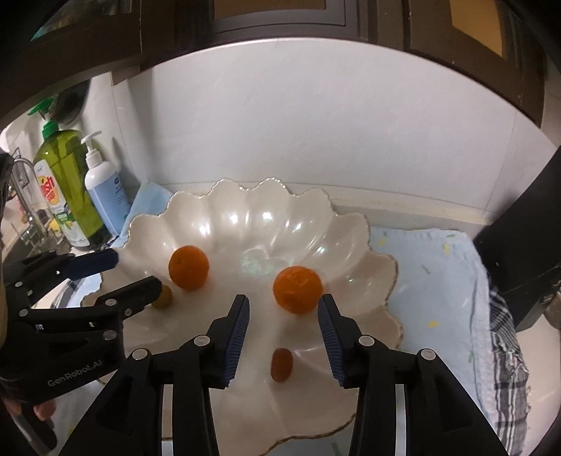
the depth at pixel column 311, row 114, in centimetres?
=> I'd say 20.8 centimetres.
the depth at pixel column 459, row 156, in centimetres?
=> I'd say 19.7 centimetres.
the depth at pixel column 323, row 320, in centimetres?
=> I'd say 10.4 centimetres.
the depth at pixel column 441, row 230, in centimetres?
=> I'd say 23.6 centimetres.
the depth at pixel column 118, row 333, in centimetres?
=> I'd say 7.6 centimetres.
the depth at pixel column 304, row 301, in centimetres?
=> I'd say 18.1 centimetres.
